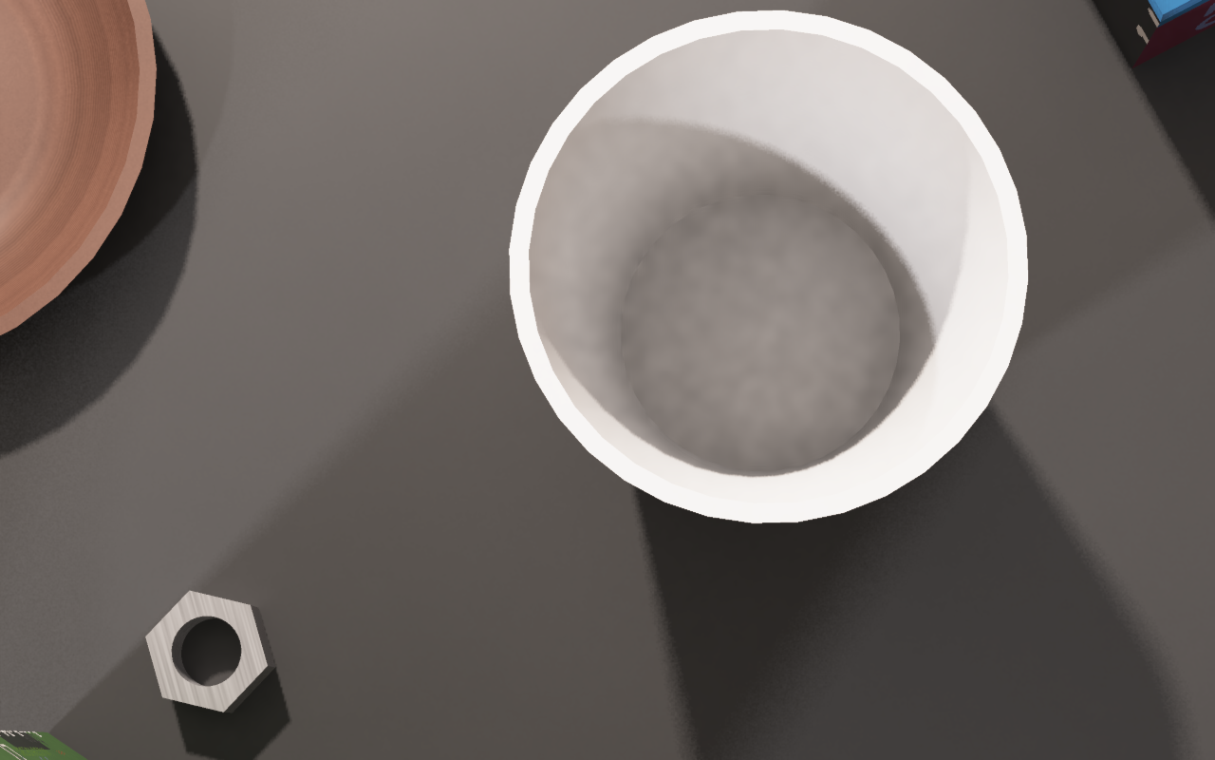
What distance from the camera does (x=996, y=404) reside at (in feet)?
1.83

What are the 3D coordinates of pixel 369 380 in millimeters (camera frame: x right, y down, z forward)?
(-43, 0, 564)

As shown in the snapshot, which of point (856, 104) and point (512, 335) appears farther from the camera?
point (512, 335)

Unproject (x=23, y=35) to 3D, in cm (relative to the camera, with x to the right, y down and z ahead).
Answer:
(-10.6, -6.3, 56.9)

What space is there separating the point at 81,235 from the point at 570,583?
0.11m

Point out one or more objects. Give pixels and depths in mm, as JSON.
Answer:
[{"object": "cup", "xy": [768, 266], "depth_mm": 560}]

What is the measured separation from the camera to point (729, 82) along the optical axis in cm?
50.6

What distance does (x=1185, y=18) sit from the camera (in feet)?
1.77

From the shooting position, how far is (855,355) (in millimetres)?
557

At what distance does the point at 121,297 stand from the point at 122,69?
0.136ft

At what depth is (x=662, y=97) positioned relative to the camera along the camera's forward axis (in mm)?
502

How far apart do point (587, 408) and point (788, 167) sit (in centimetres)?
7.8

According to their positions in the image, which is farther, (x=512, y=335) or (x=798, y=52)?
(x=512, y=335)

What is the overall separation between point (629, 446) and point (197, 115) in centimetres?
12.3

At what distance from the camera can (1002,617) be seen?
555 millimetres

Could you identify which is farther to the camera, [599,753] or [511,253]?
[599,753]

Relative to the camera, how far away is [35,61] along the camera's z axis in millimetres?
568

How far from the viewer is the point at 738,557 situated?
558mm
